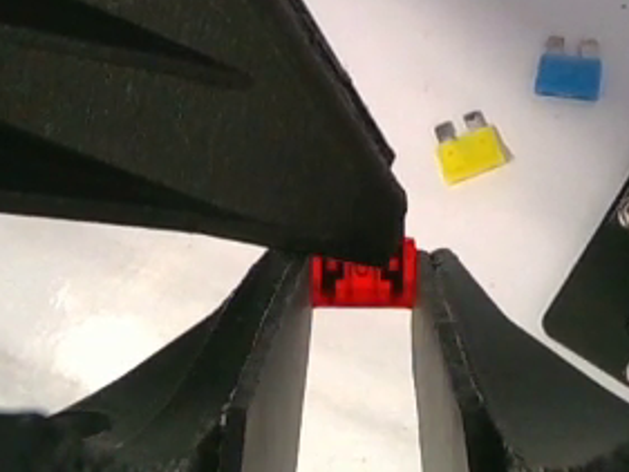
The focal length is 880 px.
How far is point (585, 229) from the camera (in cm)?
25.5
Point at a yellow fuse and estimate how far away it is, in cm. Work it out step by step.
Position in the image: (468, 155)
Opposite edges: (438, 157), (498, 134)
Size in the image = sqrt((498 - 438)^2 + (157 - 134)^2) = 64 px
Physical size ≈ 1.9 cm
Distance = focal length * physical size / size in the image = 880 * 1.9 / 64 = 26.1 cm
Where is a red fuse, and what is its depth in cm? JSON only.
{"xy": [339, 282], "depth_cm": 14.8}
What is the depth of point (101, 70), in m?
0.118
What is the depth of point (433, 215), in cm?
26.7
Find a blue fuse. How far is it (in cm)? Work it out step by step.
Position in the image: (562, 74)
Opposite edges: (538, 66), (601, 70)
Size in the image = sqrt((601 - 538)^2 + (70 - 66)^2) = 63 px
Physical size ≈ 1.8 cm
Distance = focal length * physical size / size in the image = 880 * 1.8 / 63 = 25.1 cm
